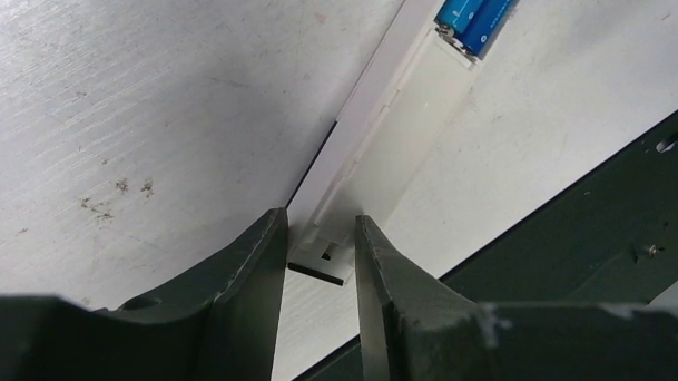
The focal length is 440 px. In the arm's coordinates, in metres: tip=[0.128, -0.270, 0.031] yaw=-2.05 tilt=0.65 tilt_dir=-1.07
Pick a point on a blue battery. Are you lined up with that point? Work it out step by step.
Blue battery: at (461, 13)
Going straight down, the gripper lands at: (319, 222)
Offset right in the image: about 0.046 m
Offset up in the image: about 0.067 m
Image right, in the arm's axes = (cos(yaw), sin(yaw)) = (cos(-2.05), sin(-2.05)) = (-0.461, -0.887)
Image up, in the arm's axes = (-sin(yaw), cos(yaw)) = (0.887, -0.461)
Move = offset right * image right + offset up * image up = 0.046 * (-0.461, -0.887) + 0.067 * (0.887, -0.461) = (0.038, -0.072) m
Goal = tip + move = (0.128, -0.270) + (0.038, -0.072) = (0.166, -0.342) m
Length of the move = sqrt(0.038^2 + (-0.072)^2) = 0.081 m
Lined up (within 0.02 m)? 0.081 >= 0.02, so no
